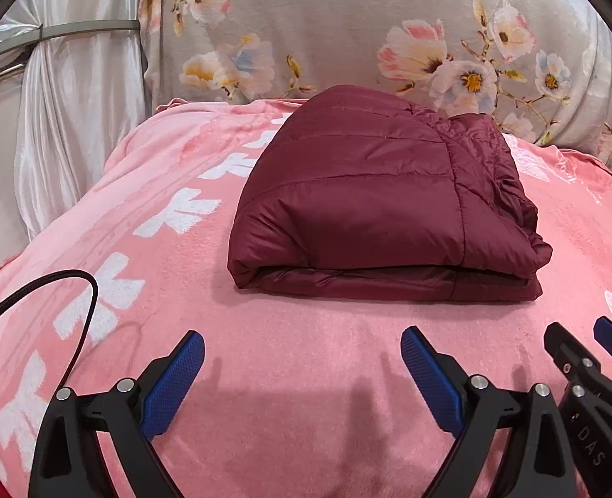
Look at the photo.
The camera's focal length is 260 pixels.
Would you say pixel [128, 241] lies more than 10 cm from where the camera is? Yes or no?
yes
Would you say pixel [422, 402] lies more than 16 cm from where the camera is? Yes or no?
no
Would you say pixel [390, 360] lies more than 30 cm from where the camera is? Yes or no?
no
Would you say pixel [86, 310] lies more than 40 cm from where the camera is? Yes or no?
no
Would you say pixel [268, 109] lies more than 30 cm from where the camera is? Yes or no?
yes
